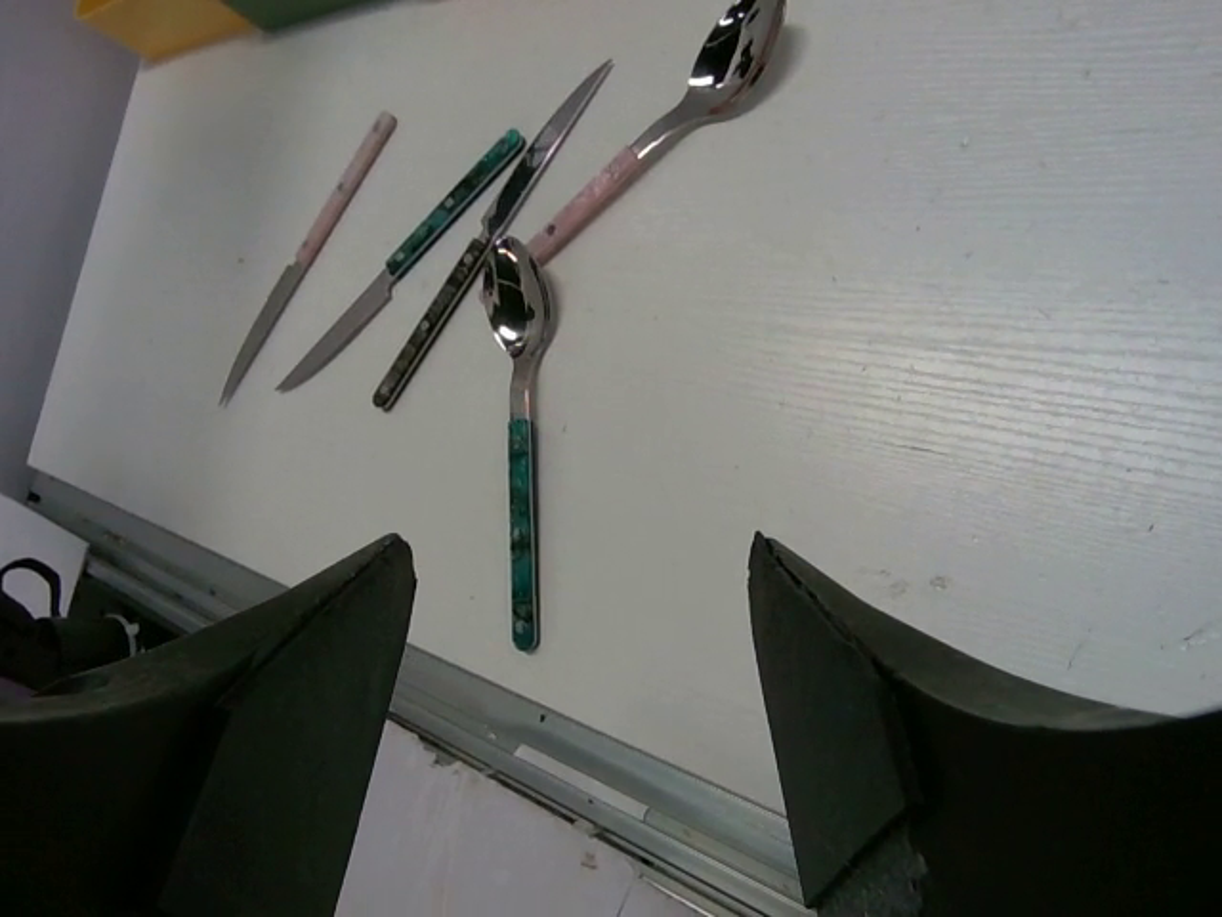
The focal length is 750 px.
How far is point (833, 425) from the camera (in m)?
0.314
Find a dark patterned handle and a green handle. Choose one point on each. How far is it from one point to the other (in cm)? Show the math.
Dark patterned handle: pixel (464, 272), depth ≈ 42.6 cm
Green handle: pixel (506, 148), depth ≈ 42.4 cm
Gap in the image plane ≈ 7.4 cm
Depth gap = 42.6 − 42.4 = 0.2 cm
Distance = √(gap in the image plane² + depth gap²) = √(7.4² + 0.2²) = 7.4 cm
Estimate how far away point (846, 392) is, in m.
0.313
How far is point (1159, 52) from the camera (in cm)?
27.4
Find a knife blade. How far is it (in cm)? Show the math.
Position in the image: (545, 144)
Edges: (377, 405), (592, 73)
Span in pixels = √((592 − 377)² + (405 − 73)²) = 396 px
Real span ≈ 22.4 cm
Distance from the camera = focal length × real span ÷ span in pixels = 750 × 22.4 ÷ 396 = 42.4 cm
